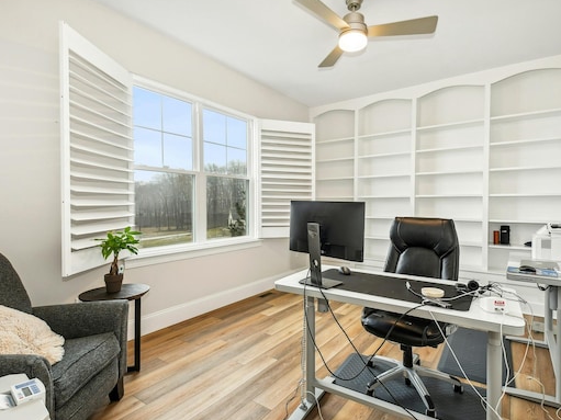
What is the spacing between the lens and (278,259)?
4.40 m

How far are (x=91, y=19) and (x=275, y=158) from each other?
2.31 metres

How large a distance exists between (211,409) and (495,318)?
1.67 metres

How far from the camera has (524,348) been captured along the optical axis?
2.45 meters

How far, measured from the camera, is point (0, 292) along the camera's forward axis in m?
1.78

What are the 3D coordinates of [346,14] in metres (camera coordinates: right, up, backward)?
(0.52, 1.50, -2.35)

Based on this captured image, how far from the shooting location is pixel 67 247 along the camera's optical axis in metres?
2.12

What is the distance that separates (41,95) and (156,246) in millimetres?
1506

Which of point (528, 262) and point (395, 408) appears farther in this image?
point (528, 262)

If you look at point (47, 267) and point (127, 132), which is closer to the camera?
point (47, 267)

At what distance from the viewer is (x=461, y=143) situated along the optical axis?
368cm

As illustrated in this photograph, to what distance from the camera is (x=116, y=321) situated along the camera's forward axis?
1916mm

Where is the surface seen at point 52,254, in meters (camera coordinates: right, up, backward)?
(-1.64, -0.33, -2.37)

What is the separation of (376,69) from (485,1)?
4.33ft

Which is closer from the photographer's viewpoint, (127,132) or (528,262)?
(528,262)

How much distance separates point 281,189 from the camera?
4246 mm

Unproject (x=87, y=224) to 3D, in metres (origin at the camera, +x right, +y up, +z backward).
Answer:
(-1.38, -0.11, -2.34)

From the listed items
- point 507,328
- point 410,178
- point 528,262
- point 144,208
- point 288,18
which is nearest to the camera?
point 507,328

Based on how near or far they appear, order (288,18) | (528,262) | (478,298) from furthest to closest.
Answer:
(288,18) → (528,262) → (478,298)

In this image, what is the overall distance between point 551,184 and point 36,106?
15.7 ft

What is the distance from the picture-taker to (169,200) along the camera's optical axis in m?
3.30

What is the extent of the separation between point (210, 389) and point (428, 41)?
3.50 m

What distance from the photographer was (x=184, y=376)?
2.25 m
